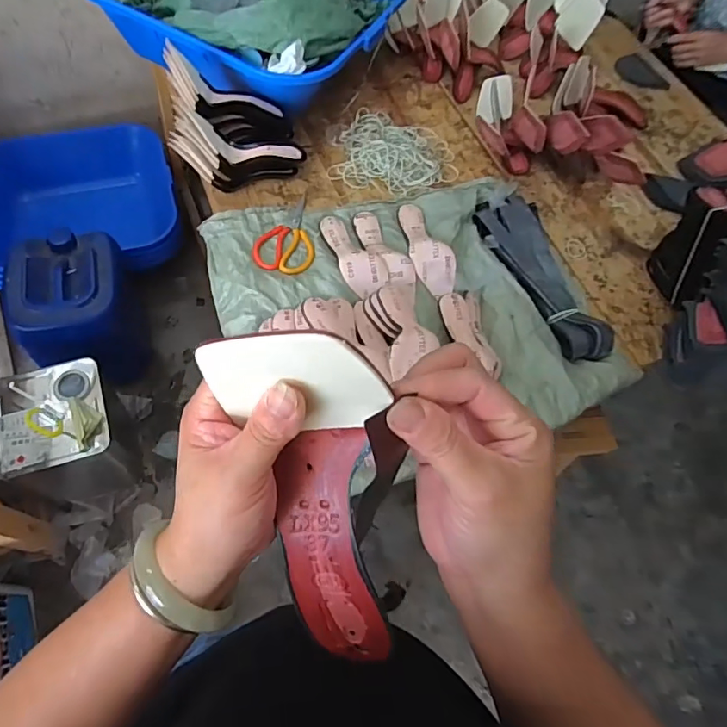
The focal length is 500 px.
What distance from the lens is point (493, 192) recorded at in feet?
3.362

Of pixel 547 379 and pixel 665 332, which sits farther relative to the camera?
pixel 665 332

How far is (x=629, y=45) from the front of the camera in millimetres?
1316

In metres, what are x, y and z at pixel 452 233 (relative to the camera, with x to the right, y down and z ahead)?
(0.160, -0.245, 0.972)

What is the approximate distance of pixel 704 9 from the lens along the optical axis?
4.567 ft

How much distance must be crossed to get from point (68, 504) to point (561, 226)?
1.366 meters

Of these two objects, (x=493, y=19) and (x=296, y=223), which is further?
(x=493, y=19)

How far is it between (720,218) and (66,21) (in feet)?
5.634

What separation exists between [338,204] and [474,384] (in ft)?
2.750

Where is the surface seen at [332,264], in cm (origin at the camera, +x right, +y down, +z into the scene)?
(-6.0, -17.9, 89.8)

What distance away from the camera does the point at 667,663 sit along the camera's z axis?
1.463m

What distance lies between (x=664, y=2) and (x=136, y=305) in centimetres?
166.9

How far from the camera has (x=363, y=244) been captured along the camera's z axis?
951 mm

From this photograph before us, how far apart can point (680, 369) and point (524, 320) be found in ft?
0.967

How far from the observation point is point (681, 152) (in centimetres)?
122.7

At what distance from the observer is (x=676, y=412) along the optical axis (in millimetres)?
1824

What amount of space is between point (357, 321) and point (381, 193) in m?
0.342

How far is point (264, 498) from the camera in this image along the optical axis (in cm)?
23.8

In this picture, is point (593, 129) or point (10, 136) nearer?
point (593, 129)

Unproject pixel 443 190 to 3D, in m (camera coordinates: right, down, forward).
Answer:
(0.155, -0.354, 1.052)

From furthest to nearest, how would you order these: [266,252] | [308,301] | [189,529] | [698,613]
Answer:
[698,613] > [266,252] > [308,301] > [189,529]

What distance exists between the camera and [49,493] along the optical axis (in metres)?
1.212

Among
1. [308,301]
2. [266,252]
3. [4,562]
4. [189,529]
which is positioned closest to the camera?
[189,529]
